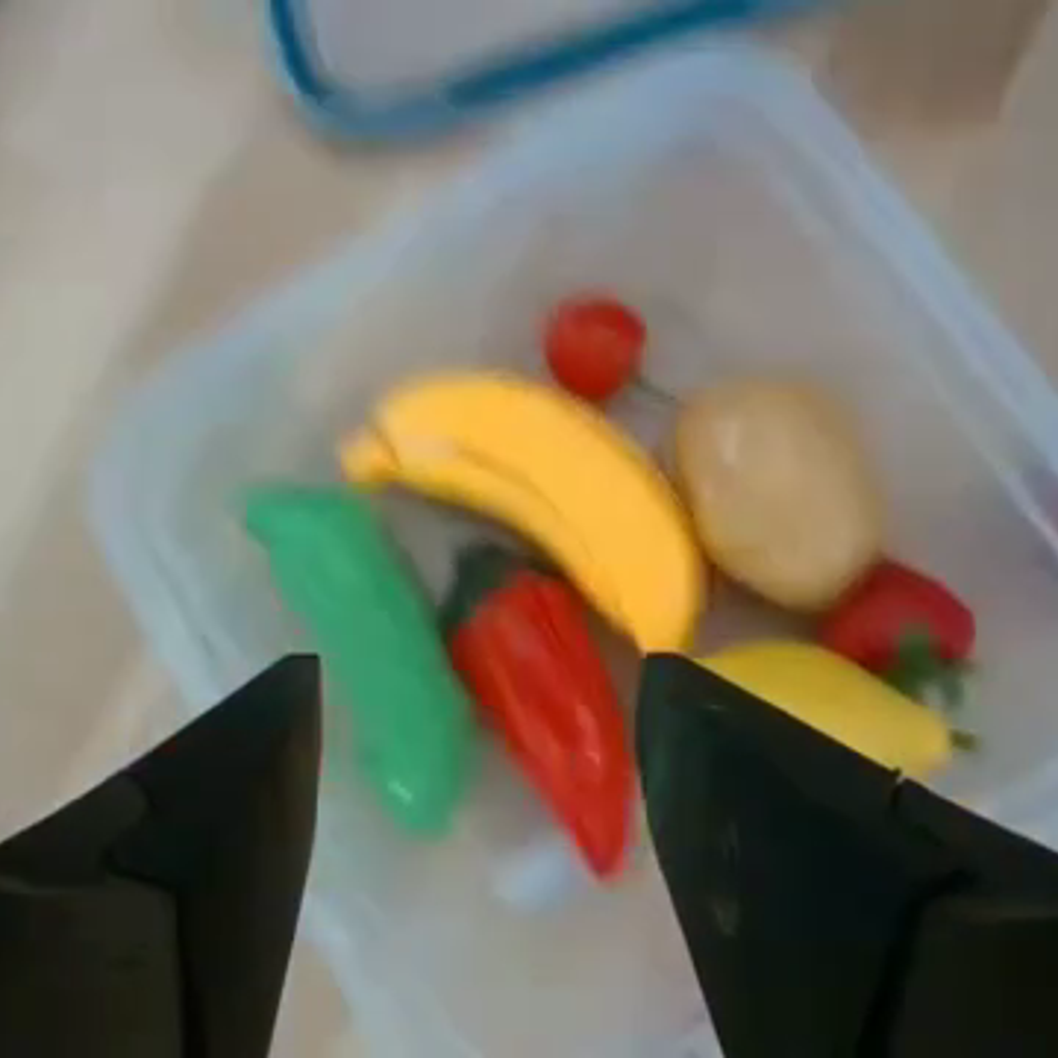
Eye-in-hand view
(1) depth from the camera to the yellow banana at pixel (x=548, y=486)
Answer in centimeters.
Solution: roughly 21.6 cm
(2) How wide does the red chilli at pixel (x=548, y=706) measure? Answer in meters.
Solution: roughly 0.028 m
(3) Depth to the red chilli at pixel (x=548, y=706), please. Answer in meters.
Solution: roughly 0.216 m
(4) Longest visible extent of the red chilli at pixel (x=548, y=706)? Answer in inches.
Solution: roughly 2.6 in
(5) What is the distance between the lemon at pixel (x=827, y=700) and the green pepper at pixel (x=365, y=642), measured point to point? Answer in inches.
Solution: roughly 3.9 in
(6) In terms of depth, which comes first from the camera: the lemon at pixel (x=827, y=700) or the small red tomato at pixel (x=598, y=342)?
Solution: the lemon
